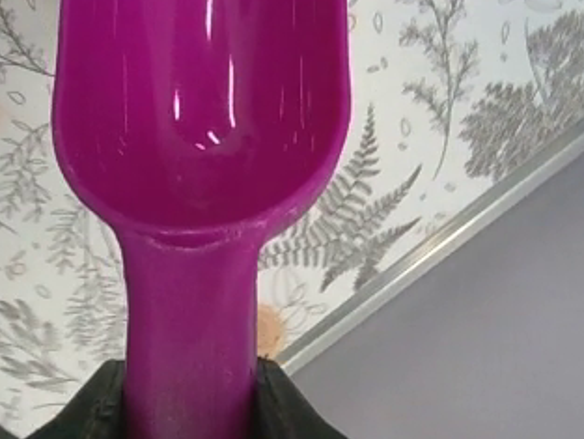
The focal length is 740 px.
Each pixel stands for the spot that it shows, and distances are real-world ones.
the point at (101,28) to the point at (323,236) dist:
22.4 centimetres
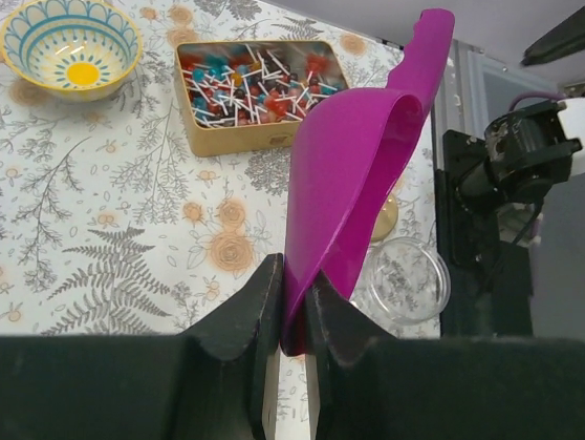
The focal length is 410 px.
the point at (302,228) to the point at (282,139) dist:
34.8 centimetres
